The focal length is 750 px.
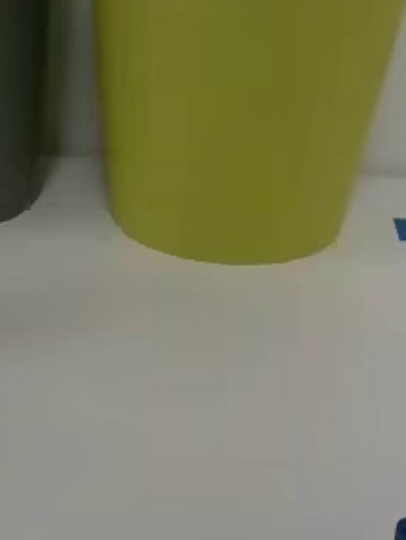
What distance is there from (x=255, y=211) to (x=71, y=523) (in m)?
0.231

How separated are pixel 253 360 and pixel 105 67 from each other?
0.658ft

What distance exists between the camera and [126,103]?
1.433ft

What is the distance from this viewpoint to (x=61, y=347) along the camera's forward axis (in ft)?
1.195

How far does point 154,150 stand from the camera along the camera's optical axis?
0.435 m

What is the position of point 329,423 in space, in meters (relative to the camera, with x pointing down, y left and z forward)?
(0.068, -0.055, 0.329)

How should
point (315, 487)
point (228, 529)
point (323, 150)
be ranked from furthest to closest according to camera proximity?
point (323, 150)
point (315, 487)
point (228, 529)

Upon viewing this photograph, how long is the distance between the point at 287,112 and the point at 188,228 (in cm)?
8.8

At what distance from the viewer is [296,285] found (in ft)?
1.444

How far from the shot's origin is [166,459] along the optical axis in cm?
29.9

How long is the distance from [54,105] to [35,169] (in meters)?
0.097

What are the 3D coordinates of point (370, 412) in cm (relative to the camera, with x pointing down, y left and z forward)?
(6.4, -7.5, 33.9)

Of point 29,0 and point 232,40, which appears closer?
point 232,40

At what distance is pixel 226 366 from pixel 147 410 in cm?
5.3

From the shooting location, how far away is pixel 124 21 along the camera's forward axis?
0.410m

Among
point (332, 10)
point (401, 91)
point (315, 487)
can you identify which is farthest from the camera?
point (401, 91)

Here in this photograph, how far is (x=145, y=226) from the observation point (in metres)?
0.467

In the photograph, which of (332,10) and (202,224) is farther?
(202,224)

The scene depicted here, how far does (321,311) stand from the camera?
16.35 inches

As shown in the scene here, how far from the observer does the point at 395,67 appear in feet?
1.883

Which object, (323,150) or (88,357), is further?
(323,150)

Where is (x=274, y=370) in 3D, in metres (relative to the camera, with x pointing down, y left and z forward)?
(0.049, -0.034, 0.363)

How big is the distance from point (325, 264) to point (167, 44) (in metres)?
0.163
